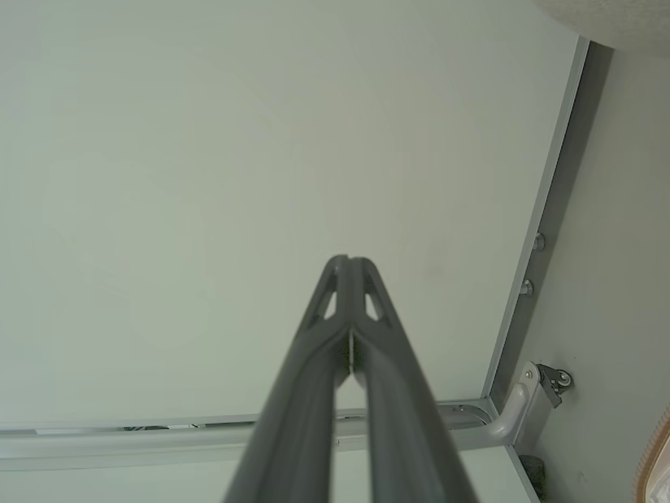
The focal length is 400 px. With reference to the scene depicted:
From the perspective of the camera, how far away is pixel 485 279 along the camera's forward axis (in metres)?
0.776

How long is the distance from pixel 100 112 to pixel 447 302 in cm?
68.0

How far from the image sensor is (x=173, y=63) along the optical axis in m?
0.545

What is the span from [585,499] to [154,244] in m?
0.875

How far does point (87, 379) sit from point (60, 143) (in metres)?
0.487

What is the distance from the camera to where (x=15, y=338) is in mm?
731

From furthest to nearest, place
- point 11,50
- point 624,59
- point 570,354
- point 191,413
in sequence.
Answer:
point 191,413 → point 570,354 → point 624,59 → point 11,50

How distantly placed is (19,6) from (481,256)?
805 mm

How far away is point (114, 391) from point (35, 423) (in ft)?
0.665

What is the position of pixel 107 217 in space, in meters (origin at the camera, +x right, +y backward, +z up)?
(-0.367, -0.637, 0.054)

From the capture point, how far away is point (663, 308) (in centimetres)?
53.6

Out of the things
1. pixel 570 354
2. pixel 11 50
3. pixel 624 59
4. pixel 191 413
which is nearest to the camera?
pixel 11 50

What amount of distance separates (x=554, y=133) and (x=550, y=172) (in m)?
0.068

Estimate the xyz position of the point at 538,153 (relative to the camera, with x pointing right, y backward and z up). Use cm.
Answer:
(33.9, -65.3, 16.3)

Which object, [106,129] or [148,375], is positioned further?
[148,375]

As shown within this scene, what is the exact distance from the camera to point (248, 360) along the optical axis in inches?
32.34

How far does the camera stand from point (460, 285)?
2.550 feet

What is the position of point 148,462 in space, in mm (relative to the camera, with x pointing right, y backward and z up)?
(-359, -772, -406)

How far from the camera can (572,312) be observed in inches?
28.52

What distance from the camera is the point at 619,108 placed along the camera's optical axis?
23.26 inches

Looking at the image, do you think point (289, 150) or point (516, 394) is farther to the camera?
point (516, 394)

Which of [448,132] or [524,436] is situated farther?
[524,436]

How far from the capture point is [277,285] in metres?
0.740
